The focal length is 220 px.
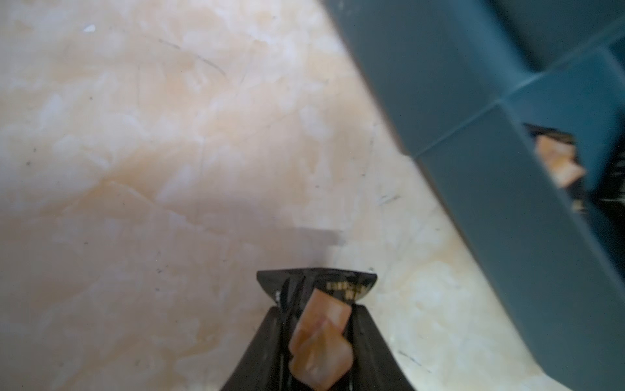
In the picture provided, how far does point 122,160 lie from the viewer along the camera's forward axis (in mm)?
125

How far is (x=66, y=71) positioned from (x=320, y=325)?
19.4 centimetres

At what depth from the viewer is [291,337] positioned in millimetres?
77

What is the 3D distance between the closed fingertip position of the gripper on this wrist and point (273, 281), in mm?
23

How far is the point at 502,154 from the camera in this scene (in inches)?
3.45

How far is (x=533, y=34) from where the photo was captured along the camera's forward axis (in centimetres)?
6.2

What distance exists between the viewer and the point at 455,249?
0.447 feet

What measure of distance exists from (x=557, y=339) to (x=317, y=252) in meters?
0.123

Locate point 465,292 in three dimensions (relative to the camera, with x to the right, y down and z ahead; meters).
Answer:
(0.090, 0.056, 0.132)

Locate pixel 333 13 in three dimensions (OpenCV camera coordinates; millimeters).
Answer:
(12, -110, 143)

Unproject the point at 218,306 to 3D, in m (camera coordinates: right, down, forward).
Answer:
(-0.052, 0.056, 0.117)

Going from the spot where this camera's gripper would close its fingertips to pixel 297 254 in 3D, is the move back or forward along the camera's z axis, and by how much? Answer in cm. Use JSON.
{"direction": "forward", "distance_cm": 3.1}

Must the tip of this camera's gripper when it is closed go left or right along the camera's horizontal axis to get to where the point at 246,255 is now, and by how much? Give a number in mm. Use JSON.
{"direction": "left", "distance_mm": 39}

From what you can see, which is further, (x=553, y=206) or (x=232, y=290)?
(x=232, y=290)

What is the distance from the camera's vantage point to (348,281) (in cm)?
9.2

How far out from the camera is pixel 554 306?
0.325ft

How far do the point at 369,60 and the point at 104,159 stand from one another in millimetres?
162

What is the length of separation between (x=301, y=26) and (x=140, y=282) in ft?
0.580

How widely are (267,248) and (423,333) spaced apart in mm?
100

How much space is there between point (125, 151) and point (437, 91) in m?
0.167

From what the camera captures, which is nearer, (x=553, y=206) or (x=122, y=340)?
(x=553, y=206)

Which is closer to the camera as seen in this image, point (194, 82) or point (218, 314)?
point (218, 314)

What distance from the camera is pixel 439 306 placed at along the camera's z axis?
12.9 centimetres

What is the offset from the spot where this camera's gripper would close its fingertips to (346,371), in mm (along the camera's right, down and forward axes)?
(9, 2, -27)

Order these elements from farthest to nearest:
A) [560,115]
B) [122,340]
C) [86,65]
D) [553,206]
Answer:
[560,115] → [86,65] → [122,340] → [553,206]

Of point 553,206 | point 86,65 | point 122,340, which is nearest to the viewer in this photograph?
point 553,206

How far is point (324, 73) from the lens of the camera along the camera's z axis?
0.147 meters
